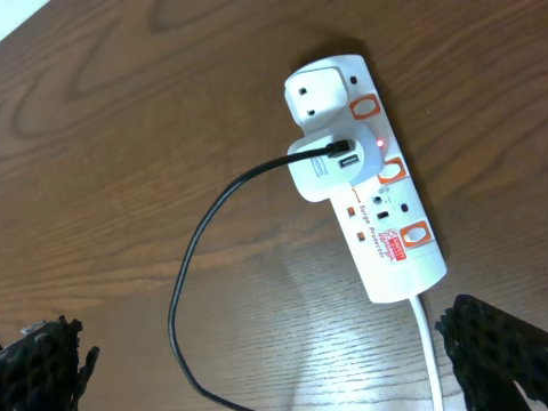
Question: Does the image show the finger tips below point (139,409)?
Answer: No.

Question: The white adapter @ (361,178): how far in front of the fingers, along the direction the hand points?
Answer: Looking down the gripper's axis, the fingertips are behind the white adapter @ (361,178) by 0.185 m.

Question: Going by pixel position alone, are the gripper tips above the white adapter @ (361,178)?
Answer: No.

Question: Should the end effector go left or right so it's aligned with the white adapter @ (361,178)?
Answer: From the hand's current position, the white adapter @ (361,178) is to the right.

